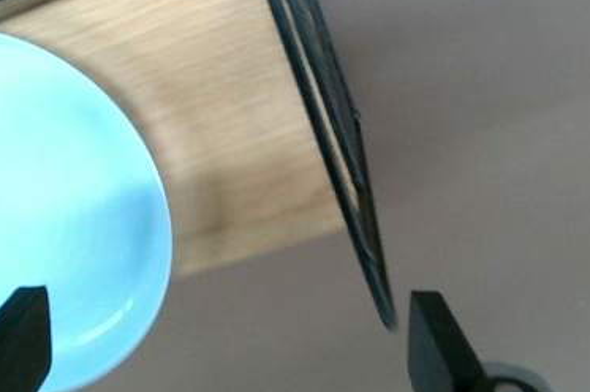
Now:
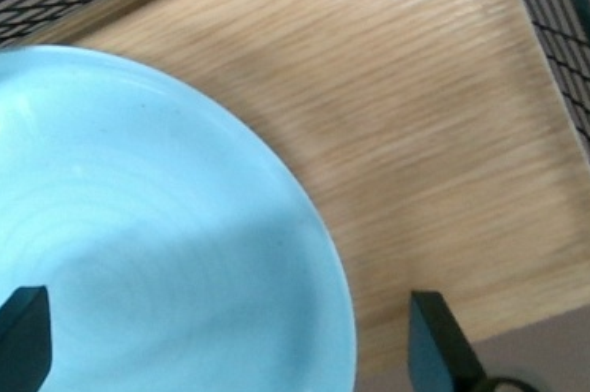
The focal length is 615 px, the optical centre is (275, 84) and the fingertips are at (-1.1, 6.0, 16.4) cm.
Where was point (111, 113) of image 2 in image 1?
[16, 78]
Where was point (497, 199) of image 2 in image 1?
[277, 156]
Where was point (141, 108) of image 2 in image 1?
[37, 75]
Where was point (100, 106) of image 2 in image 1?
[8, 74]
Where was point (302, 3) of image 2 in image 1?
[154, 13]
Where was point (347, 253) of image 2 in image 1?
[178, 186]
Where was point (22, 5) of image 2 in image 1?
out of view
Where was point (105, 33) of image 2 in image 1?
[15, 21]
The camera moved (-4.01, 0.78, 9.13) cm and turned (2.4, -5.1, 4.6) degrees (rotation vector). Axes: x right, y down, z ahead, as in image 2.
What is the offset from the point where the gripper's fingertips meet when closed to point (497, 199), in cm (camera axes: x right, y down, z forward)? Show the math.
Match in image 1: (277, 156)
Lens distortion: small
Corrected for the turn = (277, 156) rotated by (-2.4, 5.1, -4.6) degrees = (339, 180)
Shift in x = 339 − 497 = -158 px
Pixels from centre = 339 − 275 = 64 px
Depth = (focal length × move right − pixels from centre × move ahead) ÷ shift = (615 × (-4.01) − 64 × 9.13) ÷ (-158) = (-2466.15 − 584.32) ÷ (-158) = -3050.47 ÷ (-158) = 19.3 cm
Right of the camera = (x − centre x) × depth ÷ focal length = (497 − 275) × 19.3 ÷ 615 = 7.0 cm
Down from the camera = (y − centre y) × depth ÷ focal length = (199 − 84) × 19.3 ÷ 615 = 3.6 cm
From the fingertips = (right, down, depth) − fingertips = (7.0, 3.6, 19.3) − (-1.1, 6.0, 16.4) = (8.1, -2.4, 2.9) cm
Between the fingers? no
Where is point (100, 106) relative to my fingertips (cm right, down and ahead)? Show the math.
Match in image 1: (8, 74)
Lens distortion: small, but there's too little parallax to triangulate reliably
Depth by eye ≈ 19.1 cm
Right of the camera = (x − centre x) × depth ÷ focal length = (100 − 275) × 19.1 ÷ 615 = -5.4 cm
Down from the camera = (y − centre y) × depth ÷ focal length = (106 − 84) × 19.1 ÷ 615 = 0.7 cm
From the fingertips = (right, down, depth) − fingertips = (-5.4, 0.7, 19.1) − (-1.1, 6.0, 16.4) = (-4.3, -5.3, 2.7) cm
Between the fingers? no
